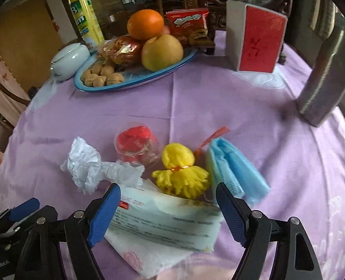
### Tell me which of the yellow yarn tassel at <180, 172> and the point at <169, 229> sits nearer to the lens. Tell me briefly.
Pretty sure it's the point at <169, 229>.

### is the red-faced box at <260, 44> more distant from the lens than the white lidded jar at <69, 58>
No.

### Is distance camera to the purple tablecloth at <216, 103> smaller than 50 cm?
Yes.

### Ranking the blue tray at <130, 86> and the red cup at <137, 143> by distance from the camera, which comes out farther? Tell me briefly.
That would be the blue tray.

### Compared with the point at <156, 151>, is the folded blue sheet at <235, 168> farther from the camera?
No.

